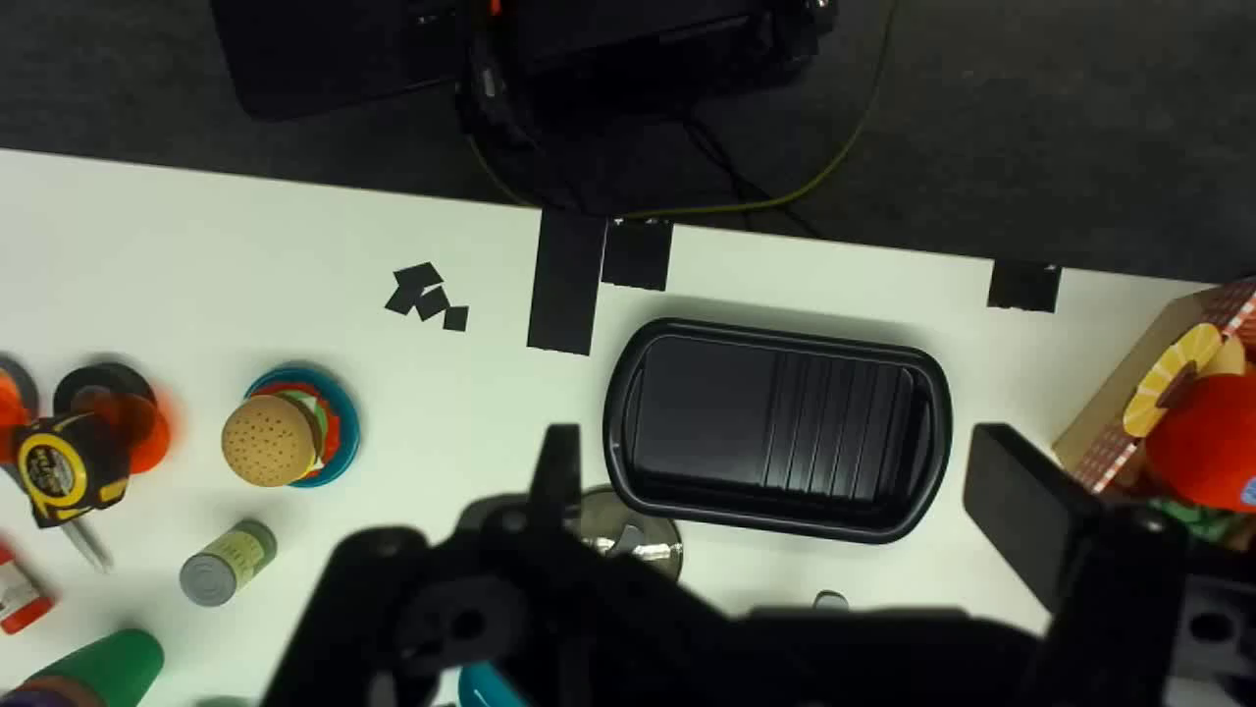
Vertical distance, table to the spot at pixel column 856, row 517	1 inch
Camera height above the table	22 inches
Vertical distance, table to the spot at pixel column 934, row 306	0 inches
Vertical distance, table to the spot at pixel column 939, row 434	1 inch
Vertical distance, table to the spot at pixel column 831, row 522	1 inch
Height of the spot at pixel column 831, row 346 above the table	1 inch
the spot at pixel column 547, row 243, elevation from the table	0 inches
